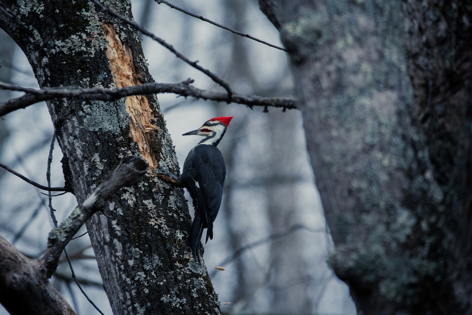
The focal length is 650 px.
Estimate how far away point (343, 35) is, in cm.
95.8
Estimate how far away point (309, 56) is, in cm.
96.7
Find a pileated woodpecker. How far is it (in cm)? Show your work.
Position in the image: (205, 179)
Edge pixels: (198, 260), (212, 118)
Span in pixels = sqrt((212 - 198)^2 + (260 - 118)^2) = 143 px
Actual span ≈ 40.0 cm
Depth = focal length * actual span / span in pixels = 650 * 40.0 / 143 = 181.8 cm
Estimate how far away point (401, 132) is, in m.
0.95
